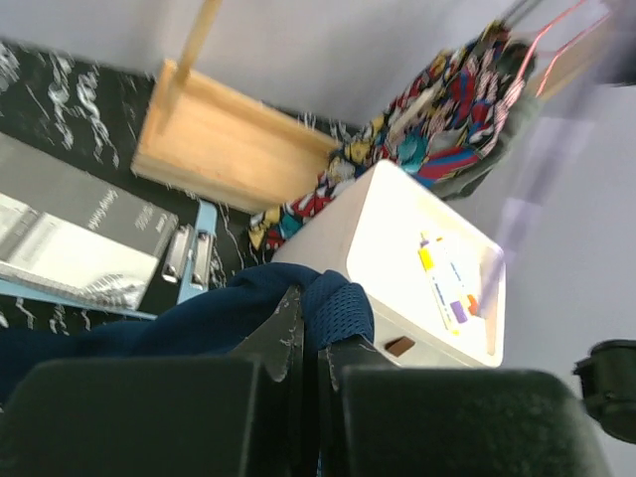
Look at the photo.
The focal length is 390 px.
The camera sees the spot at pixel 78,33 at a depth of 62.0 cm.
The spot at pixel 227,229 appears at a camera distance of 67.1 cm.
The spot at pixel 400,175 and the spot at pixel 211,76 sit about 47.7 cm from each other.
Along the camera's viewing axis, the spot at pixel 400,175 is 53.6 cm out.
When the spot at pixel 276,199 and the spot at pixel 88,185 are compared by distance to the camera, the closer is the spot at pixel 88,185.
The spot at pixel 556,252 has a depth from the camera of 79.6 cm.
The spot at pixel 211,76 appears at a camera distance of 77.8 cm.
